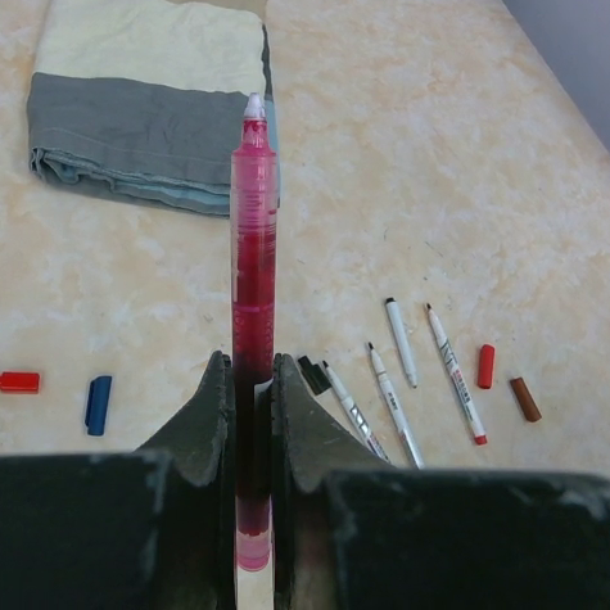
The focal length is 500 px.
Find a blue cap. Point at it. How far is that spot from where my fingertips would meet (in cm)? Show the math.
Where the fingertips would meet: pixel (258, 367), depth ≈ 14.9 cm
Blue cap: pixel (102, 385), depth ≈ 35.6 cm
Ahead = object depth - fingertip depth = 35.6 - 14.9 = 20.7 cm
Right of the fingertips ≈ -11.0 cm
Down from the fingertips ≈ 4.0 cm
Straight-line distance = √(ahead² + right² + down²) = √(20.7² + (-11.0)² + 4.0²) = 23.8 cm
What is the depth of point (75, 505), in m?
0.032
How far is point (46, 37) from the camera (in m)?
0.444
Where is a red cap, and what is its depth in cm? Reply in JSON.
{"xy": [8, 382], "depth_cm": 33.7}
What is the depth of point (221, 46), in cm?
47.5
